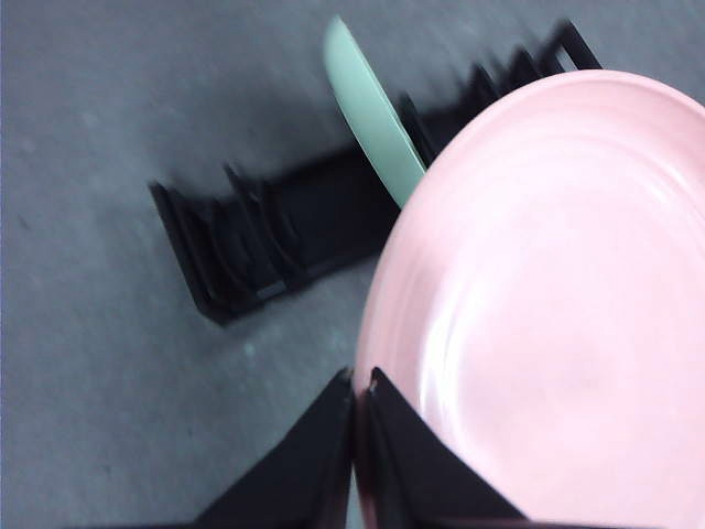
[request] Okay, the spot at pixel (318, 245) versus the spot at pixel (321, 416): which one's closer to the camera? Reply in plain English.
[reply] The closer one is the spot at pixel (321, 416).
[request] the pink plate at (551, 310) or the black rack at (277, 231) nearer to camera
Reply in plain English.
[reply] Looks like the pink plate.
[request] Camera-to-green plate at (375, 110) range? Reply in plain English.
[reply] The green plate at (375, 110) sits about 30.4 cm away.
[request] Let me know the depth of the spot at pixel (240, 310). Reply in plain English.
[reply] About 44.6 cm from the camera.
[request] What distance is the spot at pixel (117, 192) from the camera at? Reply in plain English.
[reply] 49.5 cm from the camera.
[request] The spot at pixel (631, 290) vs the spot at pixel (382, 149), which is nearer the lens? Reply in plain English.
[reply] That's the spot at pixel (631, 290).
